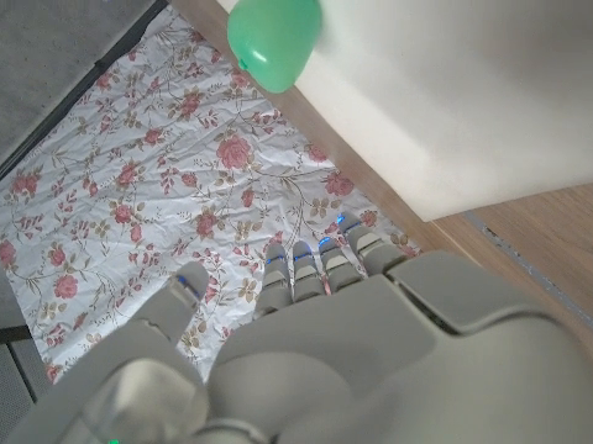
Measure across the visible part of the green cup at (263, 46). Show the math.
Actual size ≈ 6.7 cm
Opposite edges: (230, 46), (313, 46)
Size in the image = 313 − 230 = 83 px
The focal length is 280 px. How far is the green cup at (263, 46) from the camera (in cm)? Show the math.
Depth = focal length × actual size ÷ size in the image = 280 × 6.7 ÷ 83 = 22.6 cm
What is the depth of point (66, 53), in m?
0.836
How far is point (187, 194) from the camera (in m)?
0.690
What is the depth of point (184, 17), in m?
0.798
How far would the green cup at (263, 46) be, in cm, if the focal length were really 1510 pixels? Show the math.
Depth = focal length × actual size ÷ size in the image = 1510 × 6.7 ÷ 83 = 121.9 cm
